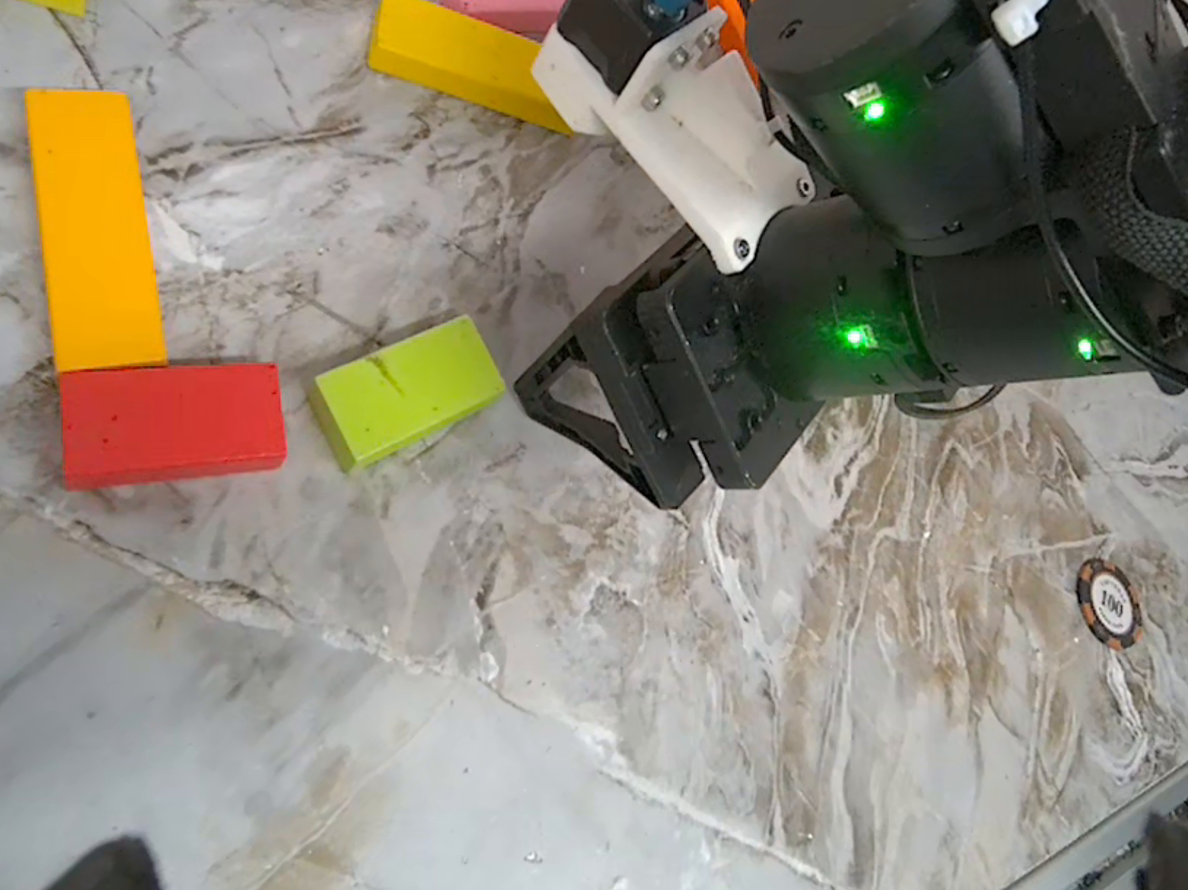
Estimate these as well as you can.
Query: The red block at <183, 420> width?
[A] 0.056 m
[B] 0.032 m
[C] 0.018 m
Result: B
